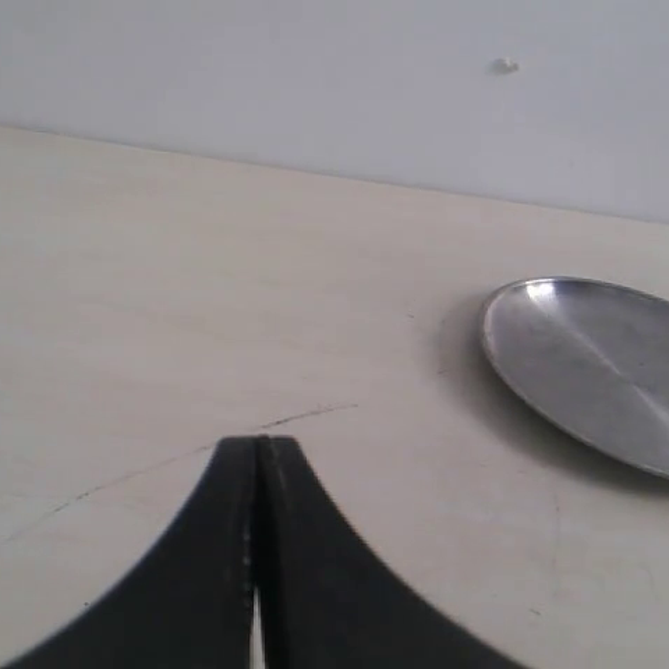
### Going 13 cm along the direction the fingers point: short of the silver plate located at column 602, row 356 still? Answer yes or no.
Yes

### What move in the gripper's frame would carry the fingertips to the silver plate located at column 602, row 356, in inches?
Right 9.3 in, down 5.1 in, forward 13.0 in

